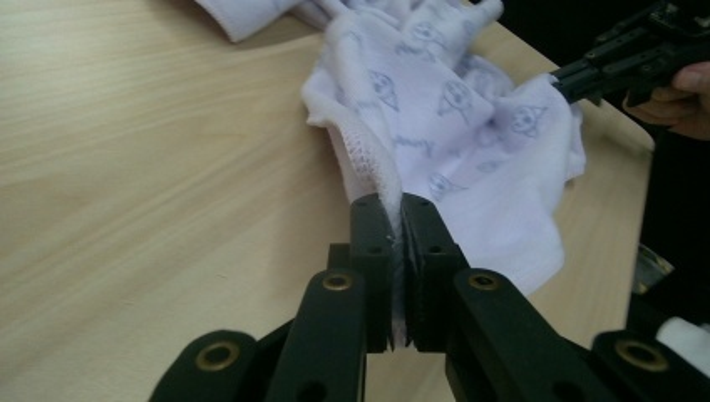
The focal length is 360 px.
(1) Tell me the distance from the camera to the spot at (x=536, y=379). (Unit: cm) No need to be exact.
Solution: About 5 centimeters
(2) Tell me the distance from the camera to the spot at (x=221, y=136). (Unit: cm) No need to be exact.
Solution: About 20 centimeters
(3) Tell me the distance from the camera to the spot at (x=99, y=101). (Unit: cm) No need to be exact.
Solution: About 18 centimeters
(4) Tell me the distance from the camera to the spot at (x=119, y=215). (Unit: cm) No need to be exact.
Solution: About 15 centimeters
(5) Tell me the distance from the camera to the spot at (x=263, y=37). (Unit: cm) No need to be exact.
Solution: About 27 centimeters
